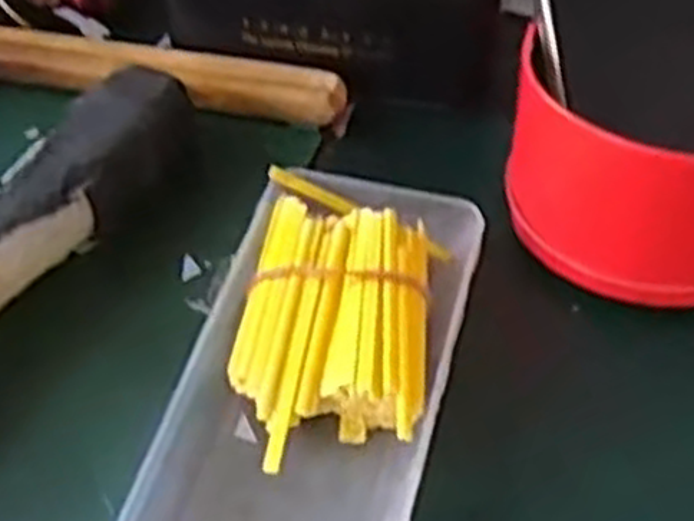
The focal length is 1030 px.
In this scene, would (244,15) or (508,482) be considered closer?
(508,482)

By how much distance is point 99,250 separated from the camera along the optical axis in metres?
0.375

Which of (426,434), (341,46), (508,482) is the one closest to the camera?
(426,434)

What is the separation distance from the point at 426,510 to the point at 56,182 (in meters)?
0.165

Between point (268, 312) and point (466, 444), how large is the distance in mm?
77

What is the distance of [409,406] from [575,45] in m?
0.141

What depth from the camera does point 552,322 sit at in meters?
0.352

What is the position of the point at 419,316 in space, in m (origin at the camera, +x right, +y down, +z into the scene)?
(0.023, 0.018, 0.334)

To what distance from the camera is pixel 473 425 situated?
33.8 centimetres

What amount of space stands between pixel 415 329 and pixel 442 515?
0.193 feet

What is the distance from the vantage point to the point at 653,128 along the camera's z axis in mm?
353

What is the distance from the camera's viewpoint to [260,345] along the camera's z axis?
0.324 meters

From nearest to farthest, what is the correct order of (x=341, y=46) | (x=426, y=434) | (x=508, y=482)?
(x=426, y=434)
(x=508, y=482)
(x=341, y=46)

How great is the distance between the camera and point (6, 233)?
0.339m

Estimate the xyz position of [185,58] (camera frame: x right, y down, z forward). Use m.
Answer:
(-0.064, -0.081, 0.410)

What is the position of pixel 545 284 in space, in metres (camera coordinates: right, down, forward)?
(0.069, 0.008, 0.358)

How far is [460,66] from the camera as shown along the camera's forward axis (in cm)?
39.8

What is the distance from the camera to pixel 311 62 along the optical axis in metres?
0.410

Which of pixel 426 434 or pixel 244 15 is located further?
pixel 244 15

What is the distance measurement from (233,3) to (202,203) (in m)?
0.079

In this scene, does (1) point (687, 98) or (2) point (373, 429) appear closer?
(2) point (373, 429)

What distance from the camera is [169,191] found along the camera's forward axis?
39.4 cm

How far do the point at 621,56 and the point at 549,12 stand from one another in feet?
0.102
